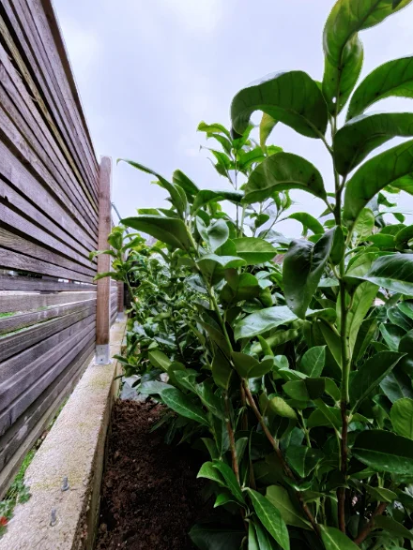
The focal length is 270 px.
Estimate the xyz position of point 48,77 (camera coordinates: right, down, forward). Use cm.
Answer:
(-85, -107, 143)

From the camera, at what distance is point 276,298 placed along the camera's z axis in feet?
2.36

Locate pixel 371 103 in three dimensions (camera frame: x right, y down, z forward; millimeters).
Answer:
(226, -236, 361)

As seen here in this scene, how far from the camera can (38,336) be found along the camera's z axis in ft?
4.29

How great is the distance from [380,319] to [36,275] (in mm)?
1567

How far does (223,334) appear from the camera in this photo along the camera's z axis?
50 centimetres

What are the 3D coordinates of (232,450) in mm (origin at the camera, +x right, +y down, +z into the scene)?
(54, 363, 550)

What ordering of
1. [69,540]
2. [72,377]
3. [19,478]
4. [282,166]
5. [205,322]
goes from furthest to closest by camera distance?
[72,377] → [19,478] → [69,540] → [205,322] → [282,166]

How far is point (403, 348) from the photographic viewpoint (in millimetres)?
494

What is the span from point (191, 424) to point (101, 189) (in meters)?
2.51

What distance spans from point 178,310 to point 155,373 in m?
0.29

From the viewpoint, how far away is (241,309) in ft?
1.85

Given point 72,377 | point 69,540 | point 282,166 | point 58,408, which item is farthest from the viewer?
point 72,377

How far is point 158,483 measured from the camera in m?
1.11

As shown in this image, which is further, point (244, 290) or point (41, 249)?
point (41, 249)

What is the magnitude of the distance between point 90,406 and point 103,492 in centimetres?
44

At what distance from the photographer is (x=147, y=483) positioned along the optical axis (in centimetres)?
111

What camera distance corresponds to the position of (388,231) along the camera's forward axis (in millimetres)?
703

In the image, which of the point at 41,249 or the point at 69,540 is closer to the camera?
the point at 69,540

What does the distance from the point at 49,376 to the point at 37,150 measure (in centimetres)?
116

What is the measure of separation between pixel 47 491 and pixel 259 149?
1.30 meters

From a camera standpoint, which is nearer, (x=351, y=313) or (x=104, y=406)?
(x=351, y=313)

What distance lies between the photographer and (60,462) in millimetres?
1040
